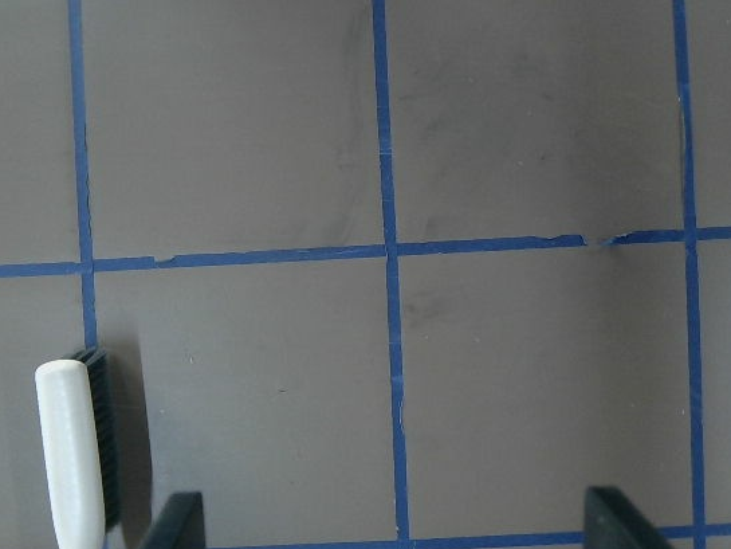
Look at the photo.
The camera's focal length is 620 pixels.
What's the distance from my viewpoint to pixel <396, 430>?
About 499 millimetres

Please tell me the depth of pixel <117, 207> as seen from the camera.
About 490 millimetres

quick q: pixel <645, 102> under 300 millimetres from the cam?
No

what is distance between pixel <22, 416> and pixel <117, 207>
About 187 millimetres

I need to know if pixel <116, 156> is closer than 650 millimetres to the camera.
Yes

Camera distance of pixel <22, 416>?
About 495 millimetres

How far from the camera would you say pixel <173, 16> is?
About 486 millimetres

Report the point-to-point distance between pixel <116, 156> and pixel <396, 430>.
About 313 millimetres

